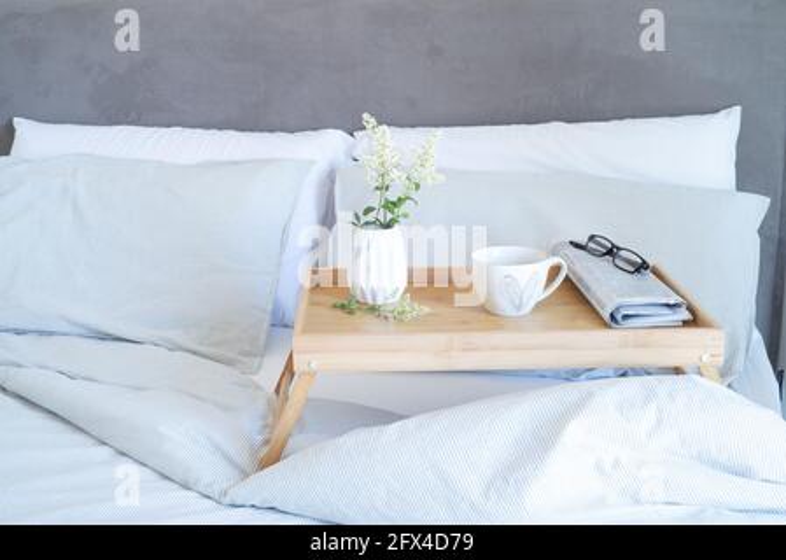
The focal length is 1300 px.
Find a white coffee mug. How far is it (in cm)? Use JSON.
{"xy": [513, 279], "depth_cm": 169.2}
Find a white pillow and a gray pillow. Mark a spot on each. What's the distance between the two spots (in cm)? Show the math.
White pillow: at (592, 149), depth ≈ 209.2 cm
Gray pillow: at (613, 212), depth ≈ 195.4 cm
Offset in the image plane ≈ 10.9 cm
Depth offset = 209.2 - 195.4 = 13.8 cm
Straight-line distance = sqrt(offset in the image plane^2 + depth offset^2) = sqrt(10.9^2 + 13.8^2) = 17.6 cm
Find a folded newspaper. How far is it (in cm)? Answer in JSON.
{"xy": [624, 293], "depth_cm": 169.4}
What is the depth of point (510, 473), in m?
1.44
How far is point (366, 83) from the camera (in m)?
2.24
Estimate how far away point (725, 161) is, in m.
2.10
